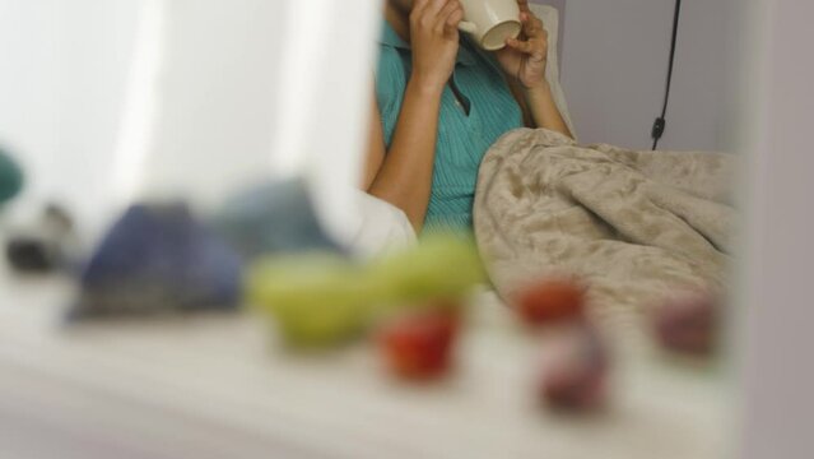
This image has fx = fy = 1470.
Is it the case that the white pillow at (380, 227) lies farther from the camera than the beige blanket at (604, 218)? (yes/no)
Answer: No.
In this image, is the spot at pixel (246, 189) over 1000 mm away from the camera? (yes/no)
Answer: Yes.
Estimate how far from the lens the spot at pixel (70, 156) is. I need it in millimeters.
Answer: Around 2772 mm.
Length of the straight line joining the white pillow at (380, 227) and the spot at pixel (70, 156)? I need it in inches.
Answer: Roughly 23.5 in in a straight line.
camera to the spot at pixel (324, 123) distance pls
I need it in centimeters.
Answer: Estimated at 256.9 cm.
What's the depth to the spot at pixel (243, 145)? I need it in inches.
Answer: It's roughly 101.1 in from the lens.
